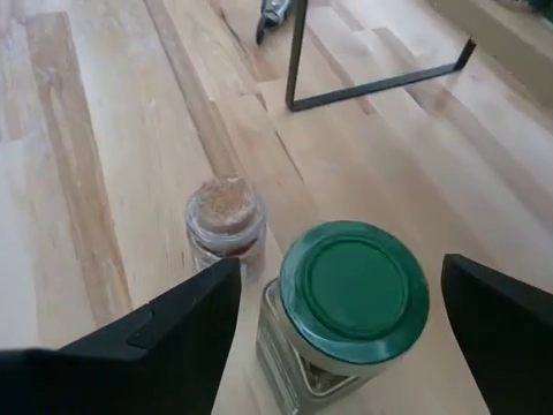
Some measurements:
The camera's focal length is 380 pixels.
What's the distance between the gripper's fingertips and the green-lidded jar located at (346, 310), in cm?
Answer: approx. 1.2cm
